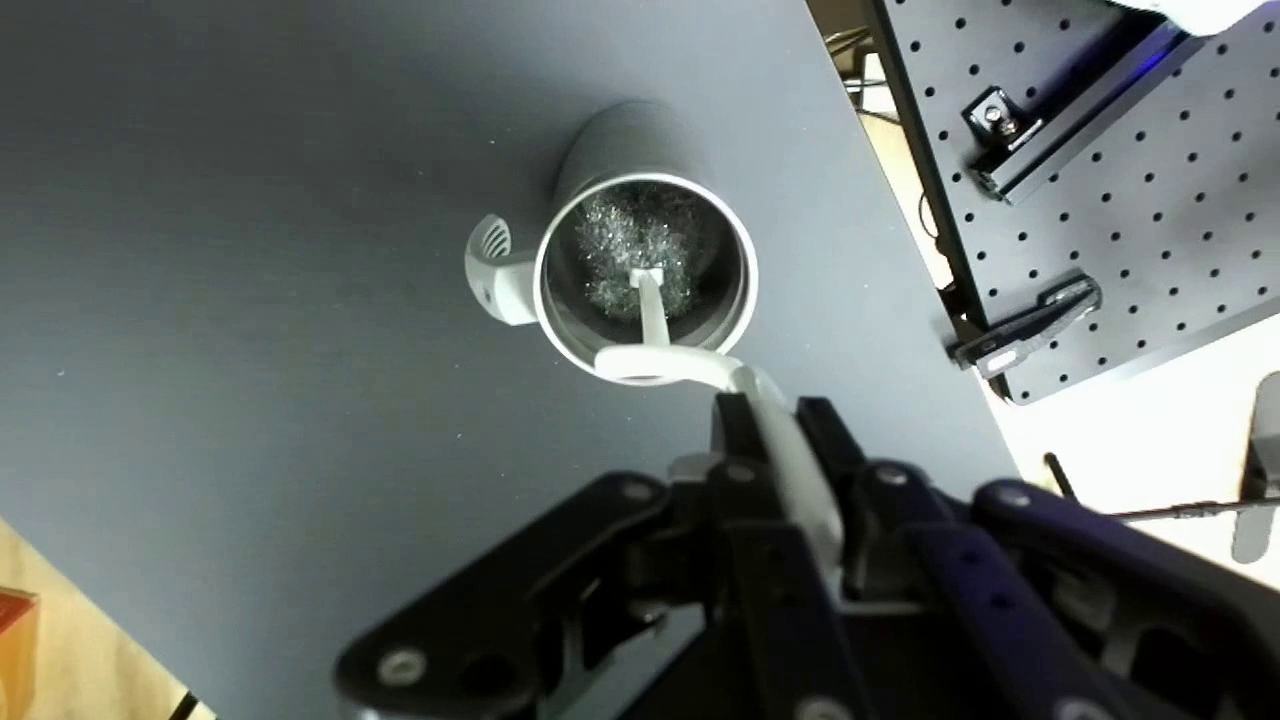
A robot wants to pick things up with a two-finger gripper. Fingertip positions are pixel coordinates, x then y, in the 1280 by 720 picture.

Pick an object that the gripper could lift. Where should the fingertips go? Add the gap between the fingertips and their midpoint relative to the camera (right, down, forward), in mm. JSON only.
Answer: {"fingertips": [[1012, 289], [1041, 359]], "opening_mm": 62, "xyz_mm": [277, -28, 530]}

